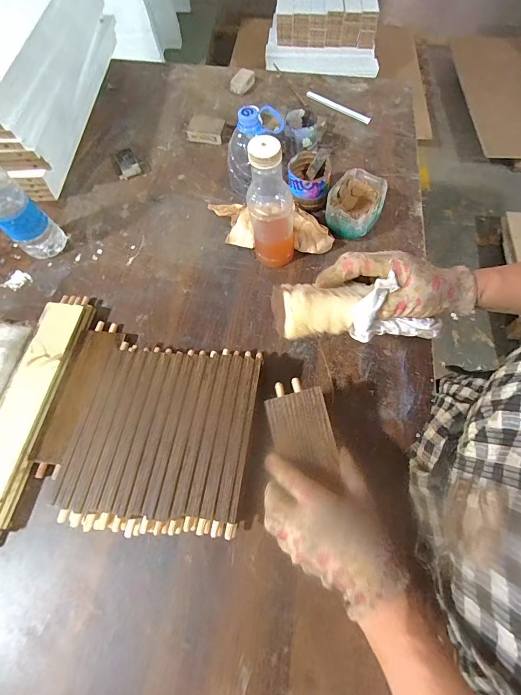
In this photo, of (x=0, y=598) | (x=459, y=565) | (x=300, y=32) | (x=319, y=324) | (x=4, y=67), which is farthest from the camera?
(x=300, y=32)

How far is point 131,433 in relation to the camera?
16.84 inches

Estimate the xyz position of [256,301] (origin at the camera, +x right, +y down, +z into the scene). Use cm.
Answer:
(-0.3, -7.8, 54.2)

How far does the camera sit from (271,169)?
0.395 meters

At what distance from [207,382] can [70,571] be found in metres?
0.249

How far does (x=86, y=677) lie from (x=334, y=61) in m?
2.027

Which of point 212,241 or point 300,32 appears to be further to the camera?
point 300,32

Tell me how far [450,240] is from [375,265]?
1328 mm

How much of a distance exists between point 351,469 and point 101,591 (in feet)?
0.992

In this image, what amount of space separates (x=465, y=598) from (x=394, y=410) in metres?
0.251

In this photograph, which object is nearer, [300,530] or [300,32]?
[300,530]

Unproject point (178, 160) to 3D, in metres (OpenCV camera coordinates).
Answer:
(-0.157, -0.378, 0.677)

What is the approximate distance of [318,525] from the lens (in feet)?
1.090

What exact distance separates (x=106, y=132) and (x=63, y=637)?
798 millimetres

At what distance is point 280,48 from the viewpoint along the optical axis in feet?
4.776

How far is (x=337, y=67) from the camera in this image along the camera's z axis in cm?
147.3

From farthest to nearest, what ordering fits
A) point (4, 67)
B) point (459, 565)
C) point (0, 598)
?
point (4, 67)
point (0, 598)
point (459, 565)

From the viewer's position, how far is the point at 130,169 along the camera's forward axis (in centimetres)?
65.6

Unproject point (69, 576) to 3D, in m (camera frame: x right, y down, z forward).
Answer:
(-0.203, 0.242, 0.444)

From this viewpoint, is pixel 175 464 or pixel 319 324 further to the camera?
pixel 175 464

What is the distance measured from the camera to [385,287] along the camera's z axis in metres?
0.316

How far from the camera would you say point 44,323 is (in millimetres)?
522

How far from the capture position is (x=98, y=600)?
1.424ft
